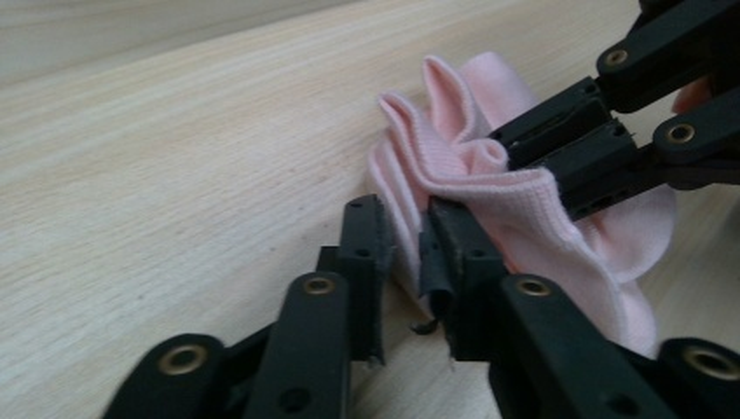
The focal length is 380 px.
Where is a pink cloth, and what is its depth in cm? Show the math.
Pixel: (435, 157)
Opposite edges: (372, 153), (671, 229)
Apparent span = sqrt((671 - 372)^2 + (229 - 153)^2) = 309 px
True span ≈ 8.6 cm
Depth = focal length * true span / apparent span = 380 * 8.6 / 309 = 10.6 cm
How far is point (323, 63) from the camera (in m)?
0.154
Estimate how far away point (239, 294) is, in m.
0.100
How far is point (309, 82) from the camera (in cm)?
14.7
